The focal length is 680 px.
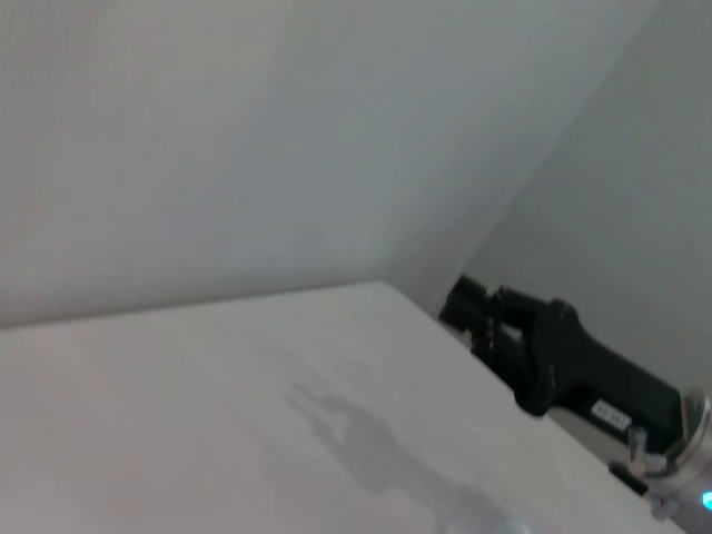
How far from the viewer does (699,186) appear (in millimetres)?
759

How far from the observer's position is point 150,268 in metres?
0.45

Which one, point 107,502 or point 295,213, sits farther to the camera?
point 295,213

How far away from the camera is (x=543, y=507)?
0.56 metres

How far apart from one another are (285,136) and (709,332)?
0.57 m

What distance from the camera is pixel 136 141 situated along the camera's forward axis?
0.37 m

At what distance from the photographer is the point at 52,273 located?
392mm

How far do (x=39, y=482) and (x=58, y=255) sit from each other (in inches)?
5.10

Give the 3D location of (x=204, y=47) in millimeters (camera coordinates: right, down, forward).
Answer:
(-76, -117, 357)

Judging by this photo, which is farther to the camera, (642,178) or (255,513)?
(642,178)

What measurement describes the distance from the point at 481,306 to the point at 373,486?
0.527ft

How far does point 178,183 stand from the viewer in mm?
417

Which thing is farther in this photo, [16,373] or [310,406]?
[310,406]

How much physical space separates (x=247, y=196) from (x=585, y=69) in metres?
0.48

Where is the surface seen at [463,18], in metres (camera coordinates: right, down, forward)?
(0.087, -0.191, 0.516)

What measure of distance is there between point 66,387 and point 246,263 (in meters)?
0.19

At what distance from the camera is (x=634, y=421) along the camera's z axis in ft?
1.10

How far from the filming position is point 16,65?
29.1 centimetres

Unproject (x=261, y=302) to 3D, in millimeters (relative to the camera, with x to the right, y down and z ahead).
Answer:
(-75, 28, 583)

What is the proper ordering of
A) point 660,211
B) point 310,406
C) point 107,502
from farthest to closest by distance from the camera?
point 660,211 → point 310,406 → point 107,502

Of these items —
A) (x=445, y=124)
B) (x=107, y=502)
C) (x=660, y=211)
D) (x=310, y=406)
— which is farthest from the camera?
(x=660, y=211)

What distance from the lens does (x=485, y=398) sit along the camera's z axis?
67.9 centimetres

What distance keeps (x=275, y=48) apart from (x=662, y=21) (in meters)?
0.55
